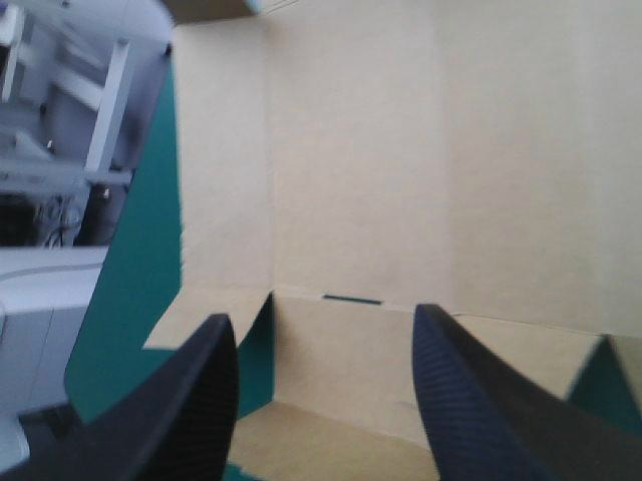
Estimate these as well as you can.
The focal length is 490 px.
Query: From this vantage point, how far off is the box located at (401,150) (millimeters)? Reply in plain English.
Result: The camera is separated from the box located at (401,150) by 385 mm.
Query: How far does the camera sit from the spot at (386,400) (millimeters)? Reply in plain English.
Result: The camera depth at the spot at (386,400) is 393 mm.
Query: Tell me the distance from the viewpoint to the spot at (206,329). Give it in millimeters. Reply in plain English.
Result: From the viewpoint of this photo, the spot at (206,329) is 108 mm away.
